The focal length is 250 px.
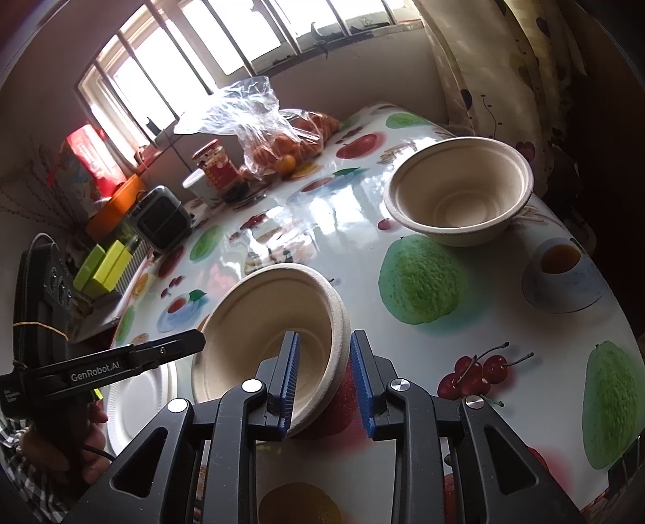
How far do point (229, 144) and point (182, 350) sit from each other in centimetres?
69.5

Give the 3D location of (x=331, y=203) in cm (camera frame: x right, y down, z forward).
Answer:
(1.3, -9.3, 31.7)

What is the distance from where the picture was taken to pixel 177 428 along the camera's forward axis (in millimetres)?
53

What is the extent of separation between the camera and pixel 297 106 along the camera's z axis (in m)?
0.56

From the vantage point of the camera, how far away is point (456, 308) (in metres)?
0.16

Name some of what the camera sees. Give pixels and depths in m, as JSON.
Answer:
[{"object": "beige paper bowl", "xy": [258, 323], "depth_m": 0.199}, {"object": "white ribbed plate", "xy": [137, 403], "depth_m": 0.228}]

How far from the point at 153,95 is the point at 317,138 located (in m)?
0.62

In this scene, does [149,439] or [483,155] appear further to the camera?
[483,155]

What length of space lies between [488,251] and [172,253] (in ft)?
1.87

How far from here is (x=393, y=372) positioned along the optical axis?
8.8 centimetres

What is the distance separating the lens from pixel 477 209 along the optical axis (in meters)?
0.19

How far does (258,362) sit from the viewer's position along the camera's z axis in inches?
7.56

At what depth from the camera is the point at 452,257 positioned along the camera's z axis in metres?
0.19

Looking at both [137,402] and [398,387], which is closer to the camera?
[398,387]

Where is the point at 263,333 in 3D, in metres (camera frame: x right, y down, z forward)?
(-0.048, 0.050, 0.198)

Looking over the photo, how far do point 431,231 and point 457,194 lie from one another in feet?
0.33

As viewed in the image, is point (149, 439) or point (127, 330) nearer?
point (149, 439)

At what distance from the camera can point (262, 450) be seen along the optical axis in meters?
0.15
